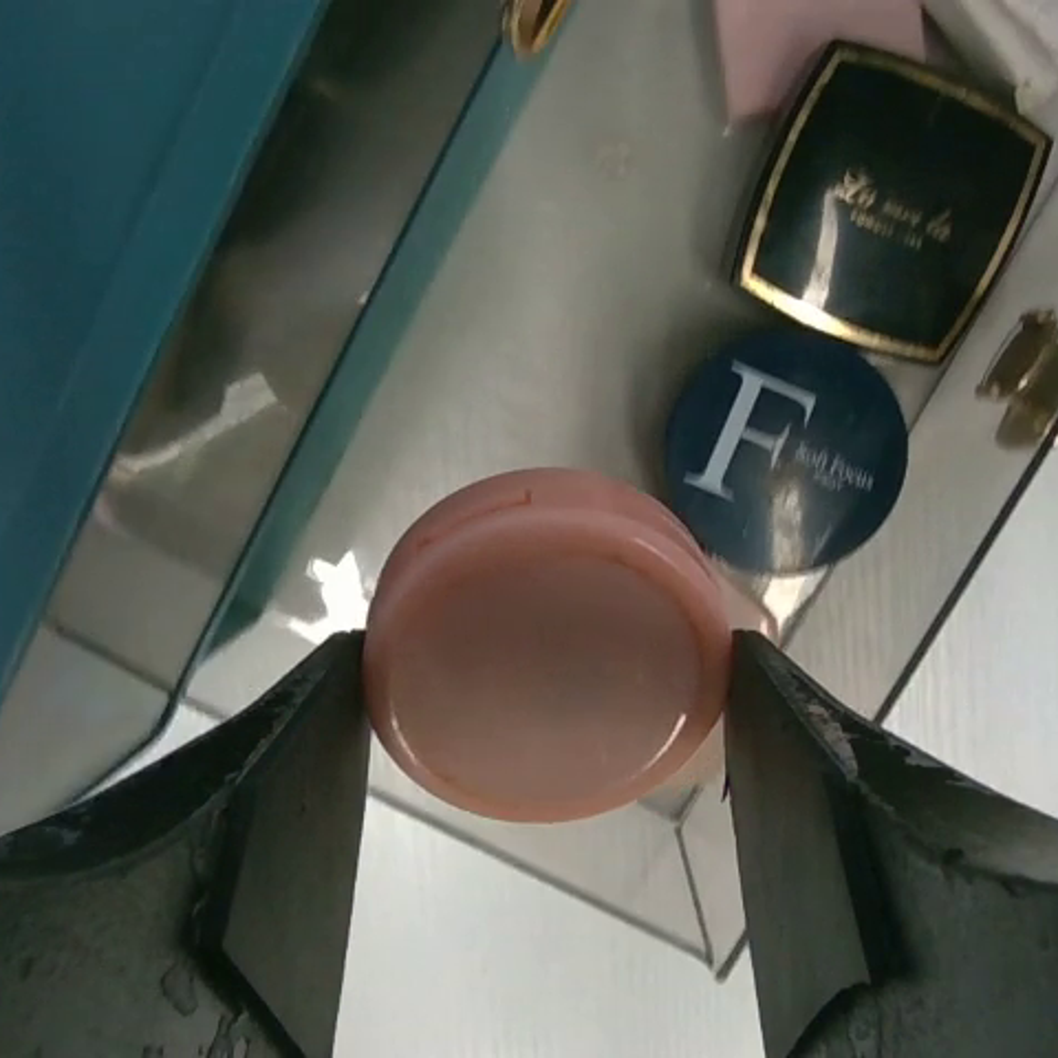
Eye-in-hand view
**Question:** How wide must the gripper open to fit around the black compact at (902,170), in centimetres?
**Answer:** About 6.5 cm.

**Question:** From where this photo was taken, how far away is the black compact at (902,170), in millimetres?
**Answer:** It's roughly 230 mm from the lens.

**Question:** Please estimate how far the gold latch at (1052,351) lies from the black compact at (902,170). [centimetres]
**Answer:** Roughly 5.6 cm.

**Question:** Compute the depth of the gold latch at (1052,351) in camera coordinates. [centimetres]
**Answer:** About 22.3 cm from the camera.

